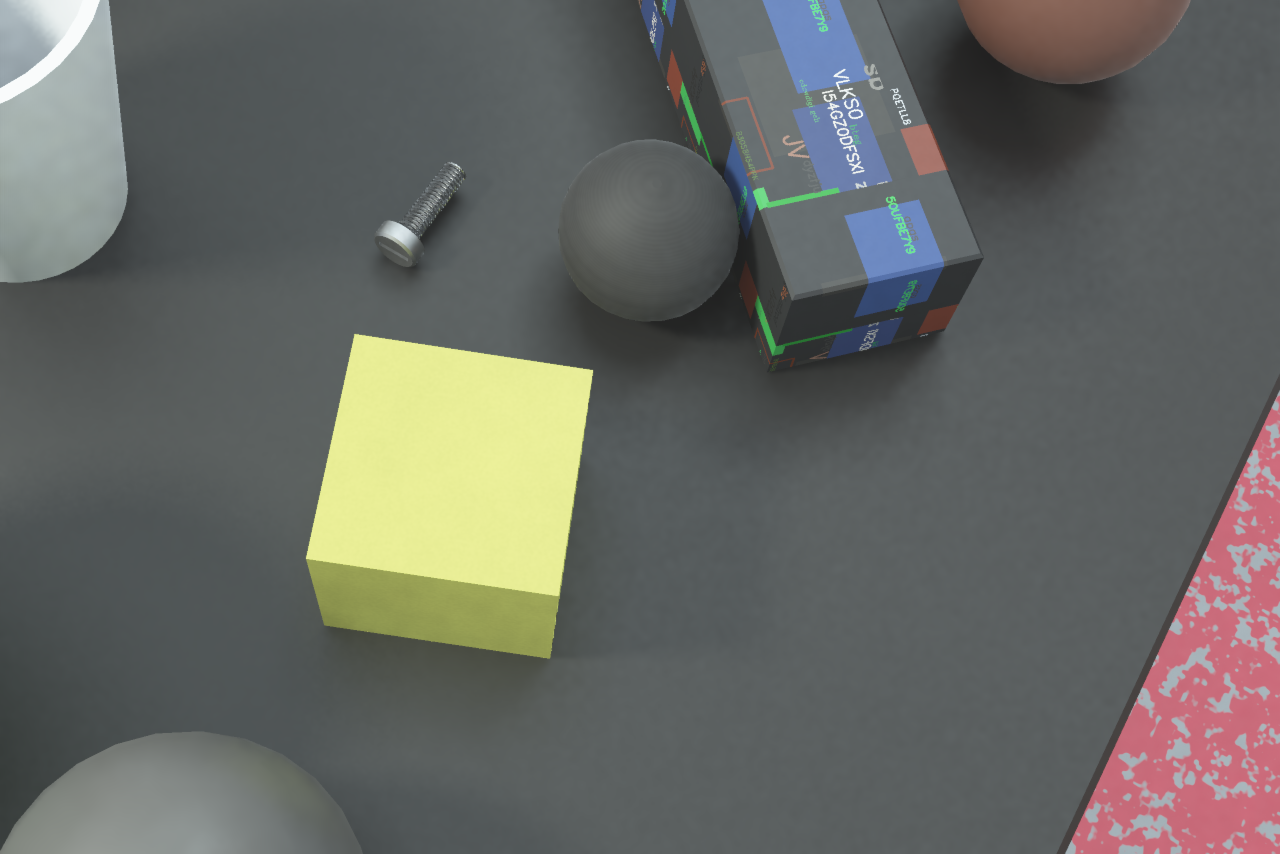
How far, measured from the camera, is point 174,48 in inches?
16.47

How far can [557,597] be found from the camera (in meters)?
0.329

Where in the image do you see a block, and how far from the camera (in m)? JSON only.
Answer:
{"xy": [449, 496], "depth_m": 0.334}

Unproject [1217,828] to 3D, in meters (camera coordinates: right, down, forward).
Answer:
(0.346, 0.241, 1.051)

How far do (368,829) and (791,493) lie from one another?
115 millimetres

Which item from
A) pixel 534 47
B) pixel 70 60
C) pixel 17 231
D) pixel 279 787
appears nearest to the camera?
pixel 279 787

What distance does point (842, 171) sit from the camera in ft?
1.237

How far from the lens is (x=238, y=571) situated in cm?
36.8

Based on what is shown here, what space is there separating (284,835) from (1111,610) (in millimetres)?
187

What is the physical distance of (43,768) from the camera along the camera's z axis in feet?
1.145

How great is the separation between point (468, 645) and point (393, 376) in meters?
0.061

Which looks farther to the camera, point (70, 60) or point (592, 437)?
point (592, 437)

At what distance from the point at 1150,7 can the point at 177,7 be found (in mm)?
228

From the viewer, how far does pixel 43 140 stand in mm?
338

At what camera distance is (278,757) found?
309 millimetres

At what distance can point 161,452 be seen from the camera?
0.377 meters

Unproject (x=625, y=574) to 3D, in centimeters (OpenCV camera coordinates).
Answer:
(-0.3, 3.2, 37.5)

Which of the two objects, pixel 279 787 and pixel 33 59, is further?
pixel 33 59
